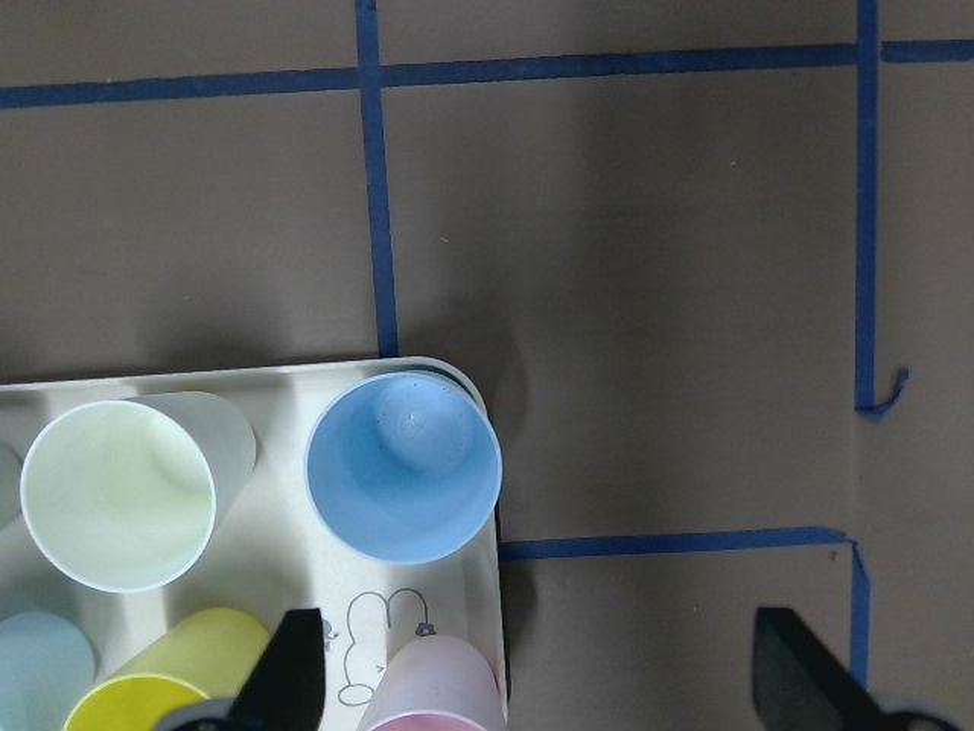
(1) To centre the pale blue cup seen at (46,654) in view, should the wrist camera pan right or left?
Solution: left
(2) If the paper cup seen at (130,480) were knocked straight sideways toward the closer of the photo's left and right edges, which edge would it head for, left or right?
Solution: left
